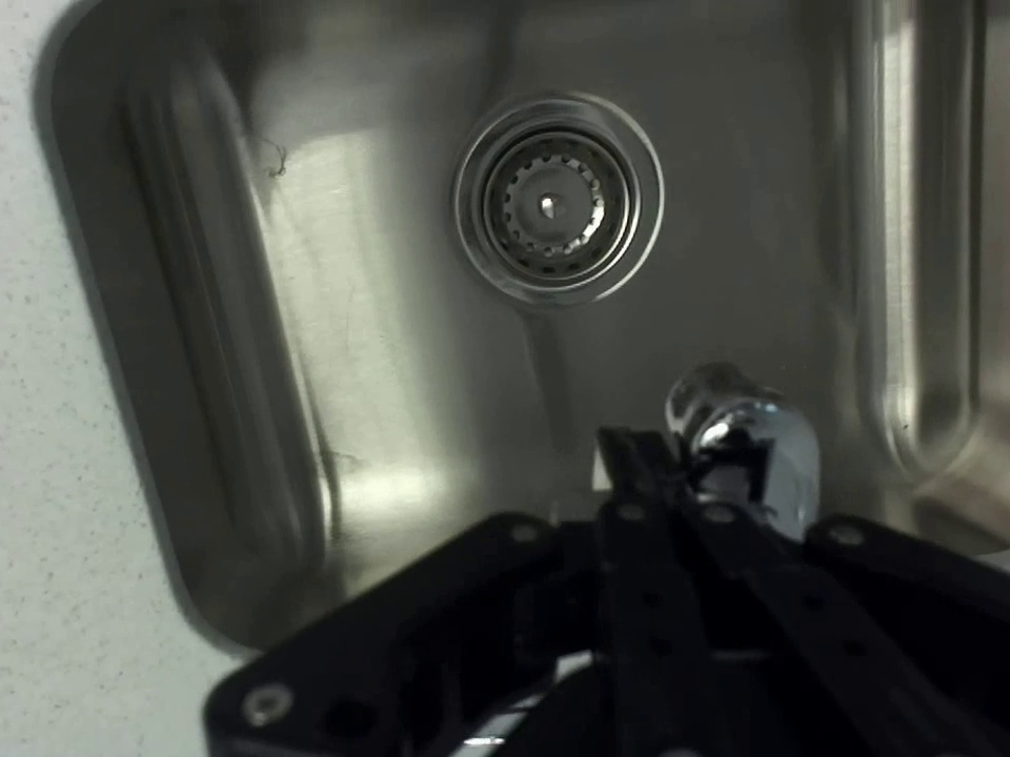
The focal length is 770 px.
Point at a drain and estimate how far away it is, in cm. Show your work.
Pixel: (558, 192)
Endpoints: (455, 200), (661, 200)
Size in the image = 661 − 455 = 206 px
Actual size ≈ 11.7 cm
Distance from the camera = focal length × actual size ÷ size in the image = 770 × 11.7 ÷ 206 = 43.7 cm
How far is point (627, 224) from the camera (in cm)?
44.2
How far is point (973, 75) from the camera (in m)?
0.373
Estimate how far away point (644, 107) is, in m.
0.420
